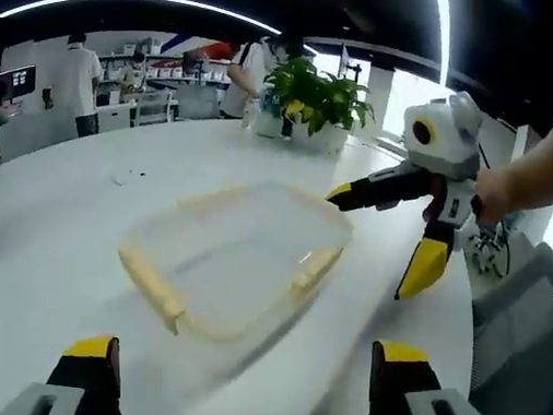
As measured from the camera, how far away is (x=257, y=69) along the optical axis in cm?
132.8

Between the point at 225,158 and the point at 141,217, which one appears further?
the point at 225,158

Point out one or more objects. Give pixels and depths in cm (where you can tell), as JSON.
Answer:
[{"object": "clear plastic container", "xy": [235, 253]}, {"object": "potted plant", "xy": [315, 98], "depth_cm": 67.0}, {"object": "white table", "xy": [21, 259]}, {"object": "grey chair", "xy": [529, 325]}]

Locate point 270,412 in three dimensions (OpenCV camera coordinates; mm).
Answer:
(1, 130, 106)

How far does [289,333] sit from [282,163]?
466mm

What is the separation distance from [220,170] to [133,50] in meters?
4.677

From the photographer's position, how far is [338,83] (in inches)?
25.69

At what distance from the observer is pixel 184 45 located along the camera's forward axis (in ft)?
11.737

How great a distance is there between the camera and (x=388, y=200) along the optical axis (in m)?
0.245

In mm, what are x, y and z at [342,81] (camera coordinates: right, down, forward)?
(223, -413, 654)

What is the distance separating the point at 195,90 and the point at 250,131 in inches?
75.16

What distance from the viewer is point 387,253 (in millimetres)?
306

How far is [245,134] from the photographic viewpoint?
841 millimetres

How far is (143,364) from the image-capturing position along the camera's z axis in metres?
0.114

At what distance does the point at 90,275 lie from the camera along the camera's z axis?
0.164m

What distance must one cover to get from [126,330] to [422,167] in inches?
12.73

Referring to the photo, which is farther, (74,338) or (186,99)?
(186,99)

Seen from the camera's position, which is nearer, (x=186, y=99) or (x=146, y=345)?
(x=146, y=345)
